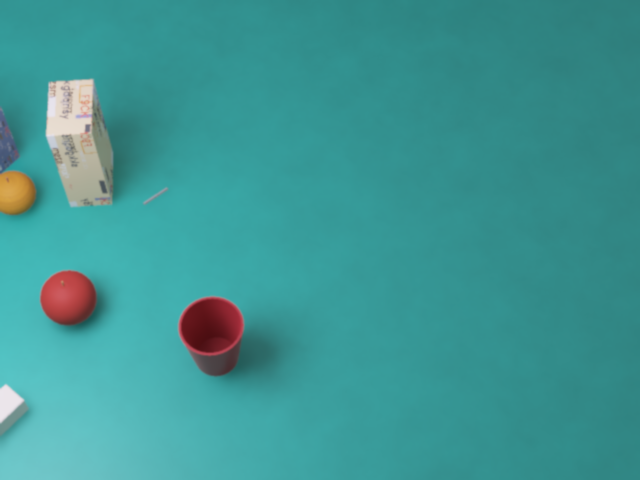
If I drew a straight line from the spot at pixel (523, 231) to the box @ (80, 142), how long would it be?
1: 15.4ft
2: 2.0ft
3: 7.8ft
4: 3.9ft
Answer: 2
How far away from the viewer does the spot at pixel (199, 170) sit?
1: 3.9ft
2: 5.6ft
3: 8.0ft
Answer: 2
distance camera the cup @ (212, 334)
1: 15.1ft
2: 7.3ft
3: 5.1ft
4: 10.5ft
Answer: 3
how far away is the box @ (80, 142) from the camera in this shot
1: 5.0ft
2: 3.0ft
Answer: 1
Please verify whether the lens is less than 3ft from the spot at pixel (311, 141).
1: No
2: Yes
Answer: 1
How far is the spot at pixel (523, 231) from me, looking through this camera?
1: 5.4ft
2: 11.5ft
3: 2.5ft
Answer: 1
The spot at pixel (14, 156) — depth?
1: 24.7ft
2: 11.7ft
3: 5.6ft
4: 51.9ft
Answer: 3
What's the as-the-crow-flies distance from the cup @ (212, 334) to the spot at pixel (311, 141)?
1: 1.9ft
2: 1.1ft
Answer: 2
